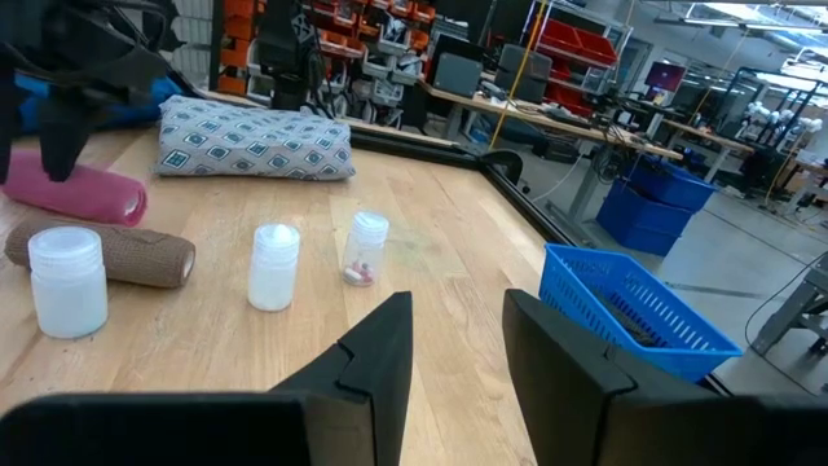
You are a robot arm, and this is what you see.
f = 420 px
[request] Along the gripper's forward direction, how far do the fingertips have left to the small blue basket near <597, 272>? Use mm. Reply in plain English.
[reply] The approach-axis offset between the TCP and the small blue basket near <597, 272> is 314 millimeters.
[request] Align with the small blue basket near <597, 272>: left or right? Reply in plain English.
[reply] Horizontally, the small blue basket near <597, 272> is offset from the gripper to the right.
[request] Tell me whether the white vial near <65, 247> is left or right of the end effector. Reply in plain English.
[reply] To reach the white vial near <65, 247>, the hand has to go left.
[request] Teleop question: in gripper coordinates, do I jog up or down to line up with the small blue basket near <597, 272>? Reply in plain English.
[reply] For pointing at the small blue basket near <597, 272>, the required vertical shift in the gripper's frame is down.
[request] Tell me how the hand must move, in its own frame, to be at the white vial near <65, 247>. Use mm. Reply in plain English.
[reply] In the end effector's own frame, reaching the white vial near <65, 247> takes a move of 210 millimeters to the left, 34 millimeters down and 120 millimeters forward.
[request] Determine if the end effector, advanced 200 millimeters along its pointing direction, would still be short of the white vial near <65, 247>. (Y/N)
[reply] N
